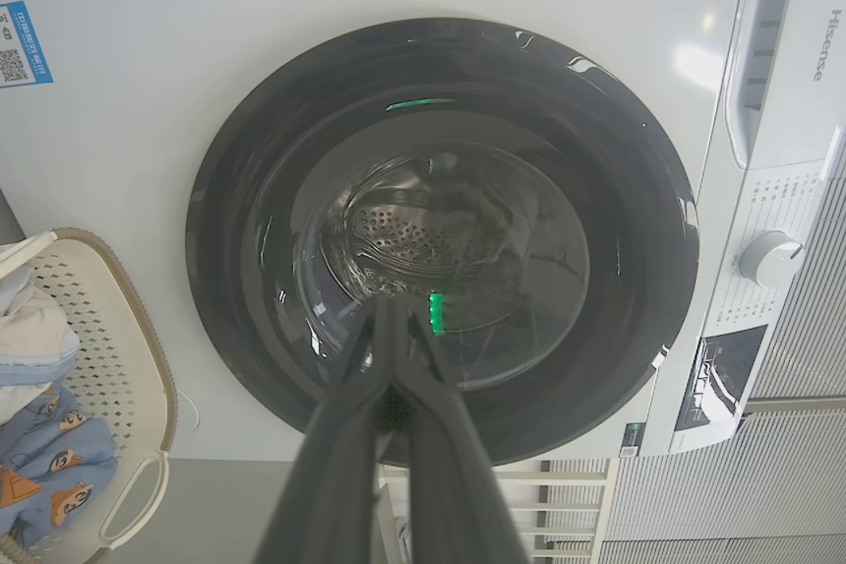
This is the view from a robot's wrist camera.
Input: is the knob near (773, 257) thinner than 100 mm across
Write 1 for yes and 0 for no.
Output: 1
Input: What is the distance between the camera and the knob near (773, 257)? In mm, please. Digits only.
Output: 458
